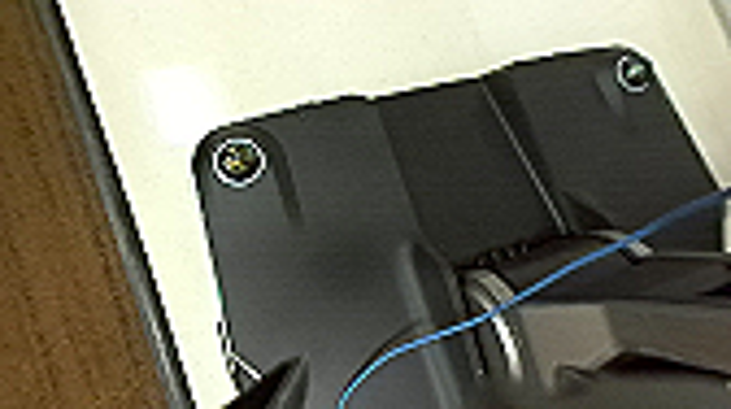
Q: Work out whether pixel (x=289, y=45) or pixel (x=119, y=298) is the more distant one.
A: The more distant is pixel (x=289, y=45).
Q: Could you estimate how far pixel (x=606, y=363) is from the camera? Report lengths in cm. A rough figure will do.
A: Close to 27 cm.
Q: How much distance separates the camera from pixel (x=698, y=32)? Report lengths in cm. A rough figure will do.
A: 95 cm, roughly.
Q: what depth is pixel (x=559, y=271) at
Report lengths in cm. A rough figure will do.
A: 34 cm from the camera.
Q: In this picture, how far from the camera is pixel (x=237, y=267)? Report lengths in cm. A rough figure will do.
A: Looks like 41 cm.
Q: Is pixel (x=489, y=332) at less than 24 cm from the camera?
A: No
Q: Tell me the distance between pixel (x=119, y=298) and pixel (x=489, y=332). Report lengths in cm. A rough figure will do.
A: Estimated: 60 cm.
